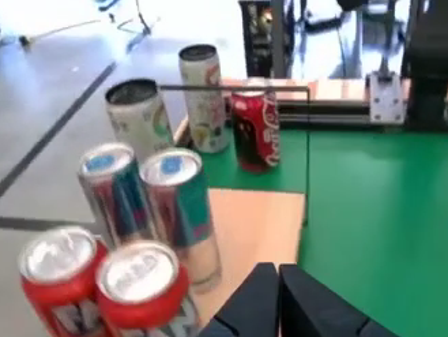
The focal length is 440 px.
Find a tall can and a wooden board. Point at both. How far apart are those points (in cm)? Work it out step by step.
Tall can: pixel (172, 172), depth ≈ 36.2 cm
Wooden board: pixel (260, 229), depth ≈ 49.6 cm
Gap across the image ≈ 9.7 cm
Depth gap = 49.6 − 36.2 = 13.4 cm
Straight-line distance = √(gap across the image² + depth gap²) = √(9.7² + 13.4²) = 16.5 cm
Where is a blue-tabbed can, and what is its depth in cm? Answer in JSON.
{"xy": [109, 179], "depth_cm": 37.4}
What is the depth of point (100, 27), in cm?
362.7
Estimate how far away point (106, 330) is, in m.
0.327
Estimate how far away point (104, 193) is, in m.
0.379
